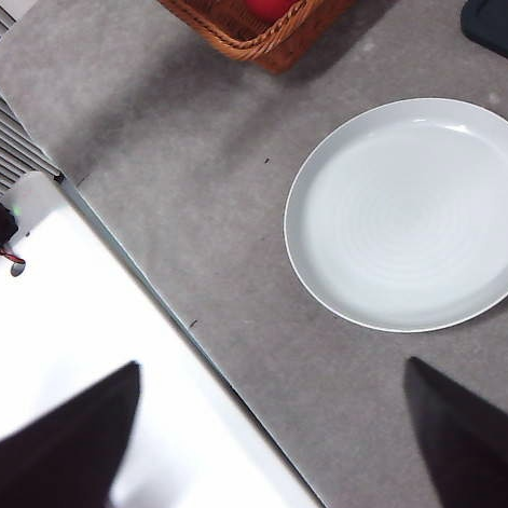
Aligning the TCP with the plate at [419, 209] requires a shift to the right.
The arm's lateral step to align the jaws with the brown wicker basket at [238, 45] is 0.029 metres left.
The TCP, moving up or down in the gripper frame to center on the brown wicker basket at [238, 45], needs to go 0.090 metres up.
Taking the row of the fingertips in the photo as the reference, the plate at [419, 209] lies above it.
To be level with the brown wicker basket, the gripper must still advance 0.344 metres.
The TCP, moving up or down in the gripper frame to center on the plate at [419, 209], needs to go 0.026 metres down.
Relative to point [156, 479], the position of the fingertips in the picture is higher.
